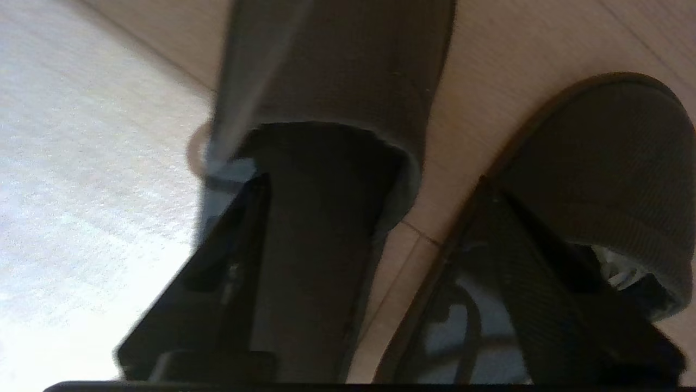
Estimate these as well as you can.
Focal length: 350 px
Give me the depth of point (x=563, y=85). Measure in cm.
The estimated depth of point (x=563, y=85) from the camera is 20.5 cm.
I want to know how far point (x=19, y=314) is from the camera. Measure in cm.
The estimated depth of point (x=19, y=314) from the camera is 13.5 cm.
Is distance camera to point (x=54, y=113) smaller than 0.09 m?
No
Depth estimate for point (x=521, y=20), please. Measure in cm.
In camera coordinates, point (x=521, y=20) has a depth of 19.6 cm.
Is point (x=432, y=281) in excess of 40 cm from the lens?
No
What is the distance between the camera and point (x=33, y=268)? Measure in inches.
Point (x=33, y=268) has a depth from the camera of 5.4 in.
